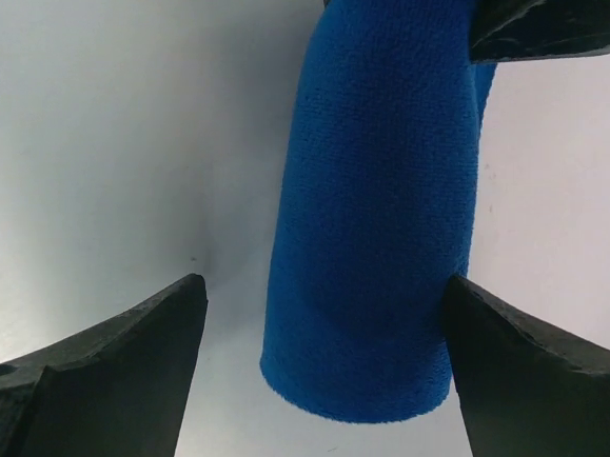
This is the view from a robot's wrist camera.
Prompt: How distant is the surface at x=158, y=127 from the surface at x=309, y=448 (cm)? Answer in a sentence.
Response: I get 15.0cm.

Prompt: Which one is more distant from the lens: the surface at x=309, y=448 or the surface at x=555, y=304? Answer in a sentence.
Response: My answer is the surface at x=555, y=304.

Prompt: How far does the camera sit from the surface at x=342, y=373 (cm)? Tell me briefly.
Response: Depth: 13.3cm.

Prompt: Which object, the surface at x=492, y=210 or the surface at x=158, y=127, has more distance to the camera? Tell me briefly.
Response: the surface at x=492, y=210

Prompt: Tell me if the surface at x=440, y=410 is farther away than the surface at x=146, y=401. Yes or no?
Response: Yes

Prompt: If you measured straight from the surface at x=146, y=401 to the surface at x=492, y=210 with a ruler, what would you get (cm)? Tell me briefly.
Response: Roughly 18.0cm in a straight line.

